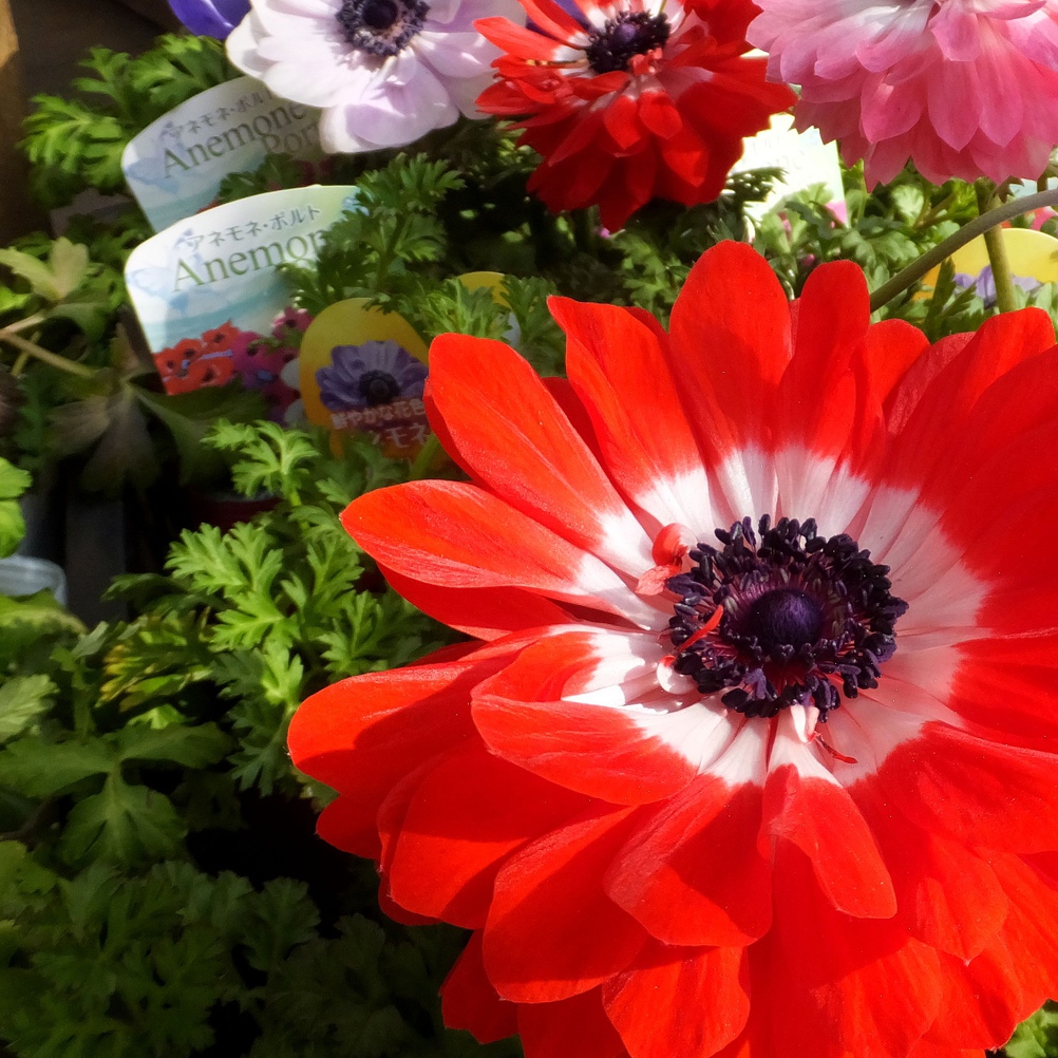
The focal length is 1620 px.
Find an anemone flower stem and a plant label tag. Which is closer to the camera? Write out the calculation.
Anemone flower stem: at (978, 230), depth ≈ 22.1 cm
Plant label tag: at (228, 264), depth ≈ 34.2 cm
Compare the depths: 22.1 < 34.2
Answer: anemone flower stem
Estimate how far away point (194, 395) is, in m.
0.353
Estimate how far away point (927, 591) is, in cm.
19.7
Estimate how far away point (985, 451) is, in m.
0.184
